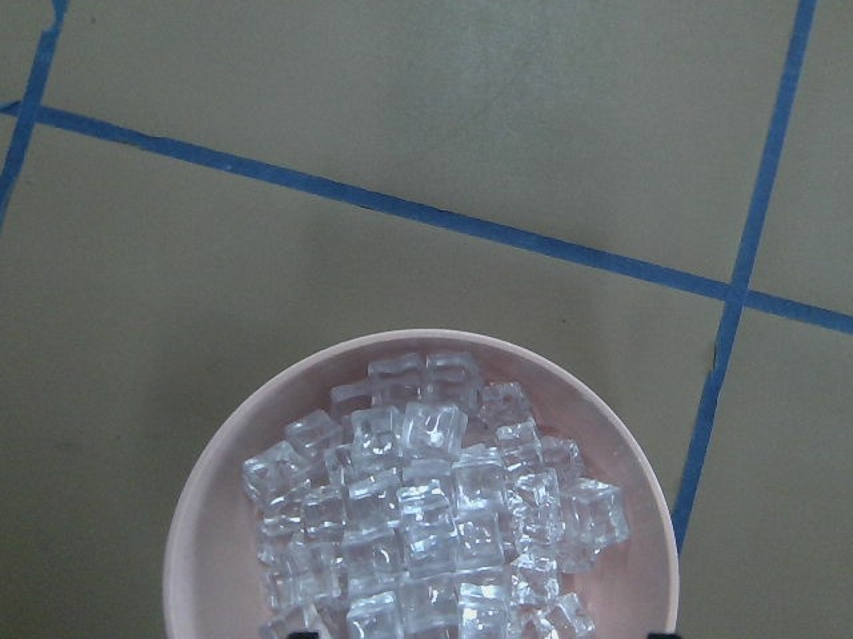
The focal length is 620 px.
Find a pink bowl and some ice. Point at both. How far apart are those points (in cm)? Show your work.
Pink bowl: pixel (211, 573), depth ~ 26.6 cm
Ice: pixel (433, 426), depth ~ 27.8 cm
Offset across the image ~ 11.4 cm
Depth offset = 27.8 - 26.6 = 1.2 cm
Distance = sqrt(offset across the image**2 + depth offset**2) = sqrt(11.4**2 + 1.2**2) = 11.5 cm
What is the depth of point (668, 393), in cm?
34.4
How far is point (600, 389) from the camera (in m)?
0.343
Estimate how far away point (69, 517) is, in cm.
33.3
